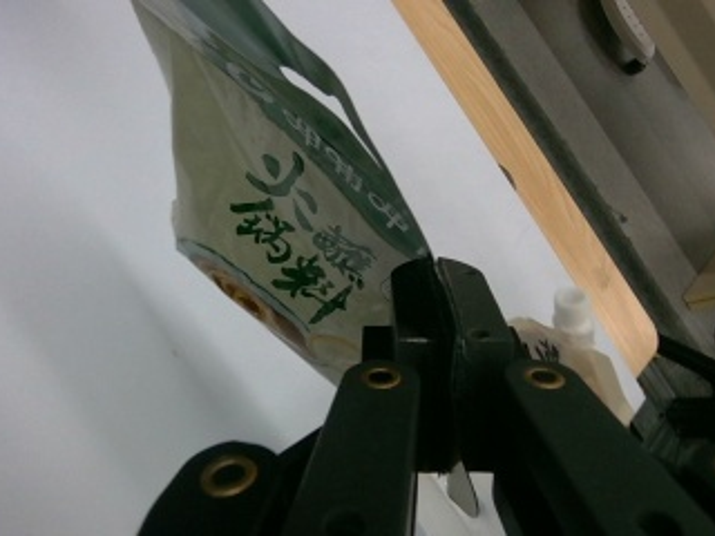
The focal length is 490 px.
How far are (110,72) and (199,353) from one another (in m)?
0.20

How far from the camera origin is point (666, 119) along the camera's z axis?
169.8 centimetres

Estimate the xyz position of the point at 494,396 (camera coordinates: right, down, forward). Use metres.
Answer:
(0.021, 0.020, 0.074)

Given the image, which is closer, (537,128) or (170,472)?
(170,472)

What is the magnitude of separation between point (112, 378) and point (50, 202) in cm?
11.4

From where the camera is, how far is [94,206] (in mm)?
315

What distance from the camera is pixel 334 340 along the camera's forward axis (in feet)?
0.51

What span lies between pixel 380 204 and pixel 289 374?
251 mm

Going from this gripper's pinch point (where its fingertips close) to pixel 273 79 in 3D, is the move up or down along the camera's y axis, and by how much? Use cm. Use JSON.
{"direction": "up", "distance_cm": 4.3}

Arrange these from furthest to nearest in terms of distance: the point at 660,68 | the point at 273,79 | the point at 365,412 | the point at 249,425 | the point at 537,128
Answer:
1. the point at 660,68
2. the point at 537,128
3. the point at 249,425
4. the point at 273,79
5. the point at 365,412

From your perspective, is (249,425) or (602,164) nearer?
(249,425)

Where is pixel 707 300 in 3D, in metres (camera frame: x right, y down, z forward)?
(1.061, 0.099, 1.395)

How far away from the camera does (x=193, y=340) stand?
31.4 centimetres

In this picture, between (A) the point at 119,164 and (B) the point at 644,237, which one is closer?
(A) the point at 119,164

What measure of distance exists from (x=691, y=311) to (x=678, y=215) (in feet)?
1.10

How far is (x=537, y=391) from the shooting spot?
0.07m

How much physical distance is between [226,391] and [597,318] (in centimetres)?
37.1

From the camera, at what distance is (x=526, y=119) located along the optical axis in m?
1.41

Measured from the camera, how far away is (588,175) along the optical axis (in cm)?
144.9

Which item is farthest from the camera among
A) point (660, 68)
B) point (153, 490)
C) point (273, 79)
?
point (660, 68)

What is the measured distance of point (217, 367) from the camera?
1.036 feet

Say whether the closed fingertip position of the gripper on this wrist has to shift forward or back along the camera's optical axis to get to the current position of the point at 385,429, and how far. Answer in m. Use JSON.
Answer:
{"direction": "back", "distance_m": 0.052}

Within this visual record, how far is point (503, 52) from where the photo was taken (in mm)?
1457

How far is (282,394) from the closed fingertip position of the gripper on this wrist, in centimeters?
23.7

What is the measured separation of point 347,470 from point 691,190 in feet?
6.57

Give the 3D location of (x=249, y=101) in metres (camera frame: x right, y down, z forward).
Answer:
(-0.022, -0.034, 0.100)

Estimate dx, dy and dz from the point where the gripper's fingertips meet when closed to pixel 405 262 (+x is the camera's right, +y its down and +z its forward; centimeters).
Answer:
(-0.6, -0.8, -0.4)
